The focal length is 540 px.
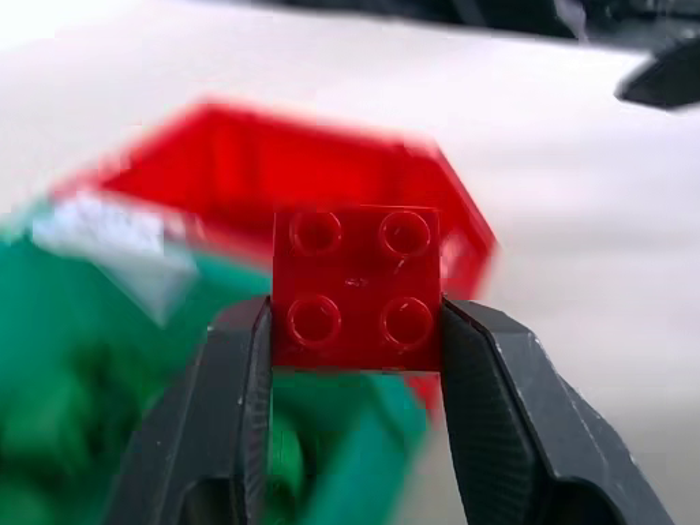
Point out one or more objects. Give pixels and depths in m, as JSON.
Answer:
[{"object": "red block", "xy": [358, 288], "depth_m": 0.094}]

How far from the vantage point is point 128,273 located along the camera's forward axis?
0.21 m

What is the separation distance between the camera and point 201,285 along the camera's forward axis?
0.20 meters

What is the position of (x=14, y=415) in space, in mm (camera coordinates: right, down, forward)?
(-128, 58, 194)

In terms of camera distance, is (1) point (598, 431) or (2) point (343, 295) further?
(2) point (343, 295)

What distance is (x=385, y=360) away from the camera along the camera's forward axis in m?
0.09

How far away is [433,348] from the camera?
94 mm

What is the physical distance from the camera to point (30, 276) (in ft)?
0.66

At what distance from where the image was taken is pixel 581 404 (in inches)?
2.53

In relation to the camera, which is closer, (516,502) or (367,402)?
(516,502)

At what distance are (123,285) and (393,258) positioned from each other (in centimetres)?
15.3

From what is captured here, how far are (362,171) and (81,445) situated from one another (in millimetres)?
186

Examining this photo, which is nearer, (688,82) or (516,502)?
(516,502)

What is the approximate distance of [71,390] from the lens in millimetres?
210

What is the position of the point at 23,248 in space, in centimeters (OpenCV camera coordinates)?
(-12.8, -0.5, 20.3)

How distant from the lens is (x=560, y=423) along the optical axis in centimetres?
6.1

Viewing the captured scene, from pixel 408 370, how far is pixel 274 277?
1.12 inches

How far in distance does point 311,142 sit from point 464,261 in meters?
0.10
